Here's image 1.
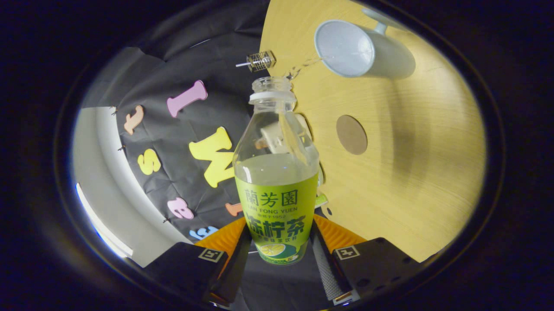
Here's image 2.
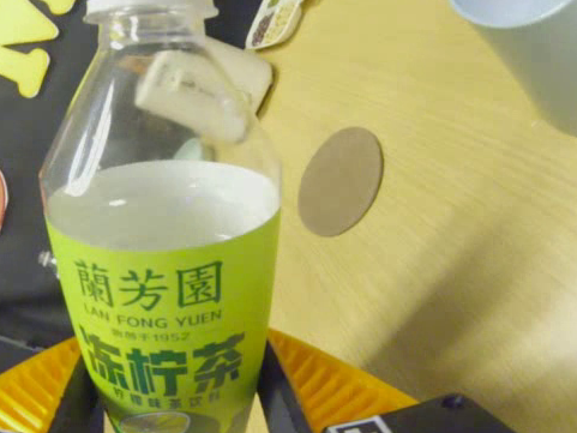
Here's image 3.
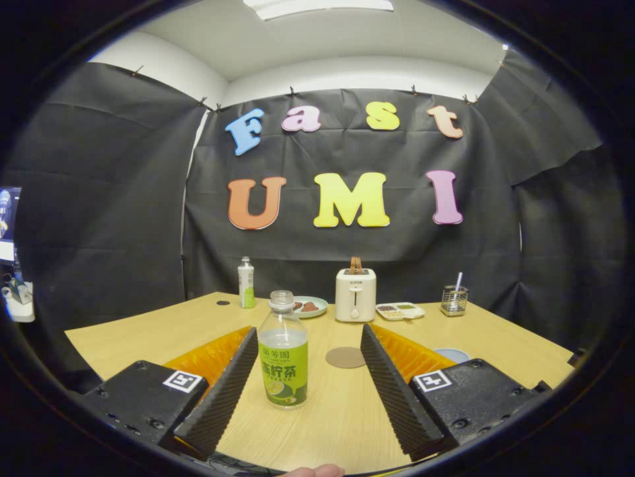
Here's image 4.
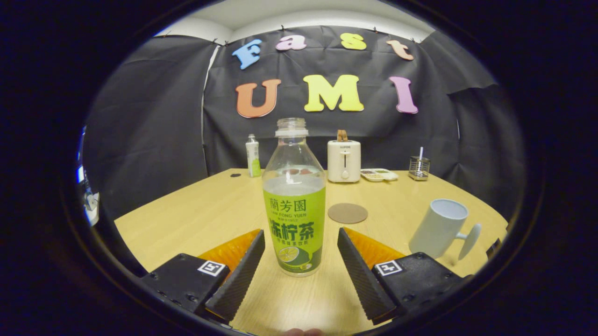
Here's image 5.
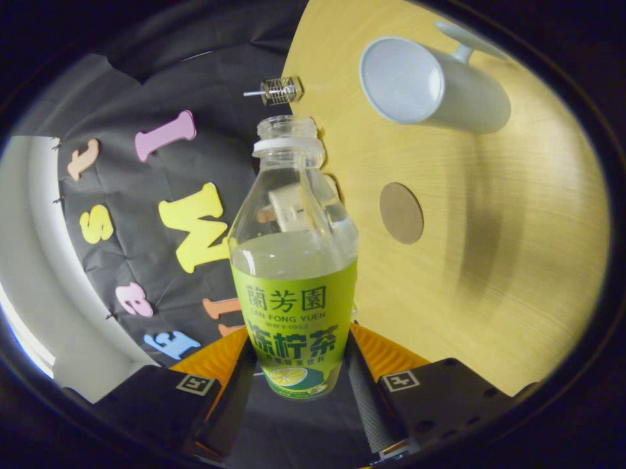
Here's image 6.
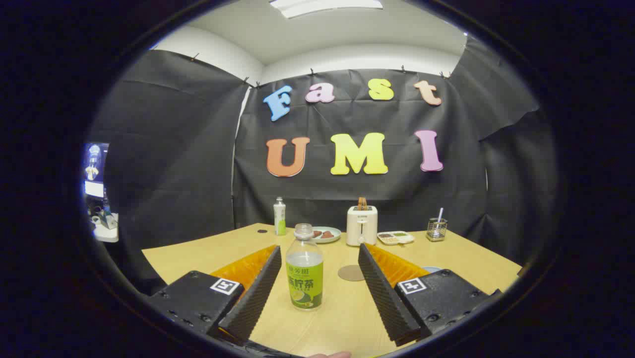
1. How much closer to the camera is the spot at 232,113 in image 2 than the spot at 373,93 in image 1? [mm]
85 mm
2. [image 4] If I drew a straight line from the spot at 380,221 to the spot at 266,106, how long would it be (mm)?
~869 mm
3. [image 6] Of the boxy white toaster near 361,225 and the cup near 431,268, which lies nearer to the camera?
The cup
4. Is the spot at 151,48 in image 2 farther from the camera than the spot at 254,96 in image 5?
No
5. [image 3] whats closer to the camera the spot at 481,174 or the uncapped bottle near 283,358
The uncapped bottle near 283,358
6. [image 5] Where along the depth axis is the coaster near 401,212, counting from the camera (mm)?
~326 mm
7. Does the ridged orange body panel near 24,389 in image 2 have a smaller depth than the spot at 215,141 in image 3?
Yes
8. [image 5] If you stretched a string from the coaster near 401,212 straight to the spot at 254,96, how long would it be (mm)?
~732 mm
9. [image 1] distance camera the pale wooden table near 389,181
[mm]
~224 mm
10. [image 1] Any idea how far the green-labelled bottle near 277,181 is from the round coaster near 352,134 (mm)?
~306 mm
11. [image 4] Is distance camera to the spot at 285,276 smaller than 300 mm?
Yes
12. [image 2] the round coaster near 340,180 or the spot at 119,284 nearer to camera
The spot at 119,284
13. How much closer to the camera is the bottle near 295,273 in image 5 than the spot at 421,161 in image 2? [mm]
177 mm
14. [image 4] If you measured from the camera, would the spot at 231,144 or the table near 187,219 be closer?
The table near 187,219
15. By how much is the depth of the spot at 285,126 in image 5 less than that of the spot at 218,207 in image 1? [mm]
767 mm
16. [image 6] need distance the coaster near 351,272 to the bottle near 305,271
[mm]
~240 mm
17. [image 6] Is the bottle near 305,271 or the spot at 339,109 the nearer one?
The bottle near 305,271
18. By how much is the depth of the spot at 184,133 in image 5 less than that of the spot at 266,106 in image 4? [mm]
193 mm
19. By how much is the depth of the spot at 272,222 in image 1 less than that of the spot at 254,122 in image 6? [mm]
993 mm
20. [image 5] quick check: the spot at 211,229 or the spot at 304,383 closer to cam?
The spot at 304,383
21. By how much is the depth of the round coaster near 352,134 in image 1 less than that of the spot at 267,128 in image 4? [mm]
513 mm
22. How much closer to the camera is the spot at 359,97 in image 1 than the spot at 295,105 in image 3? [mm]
798 mm
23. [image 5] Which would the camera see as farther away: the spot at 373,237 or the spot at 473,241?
The spot at 373,237
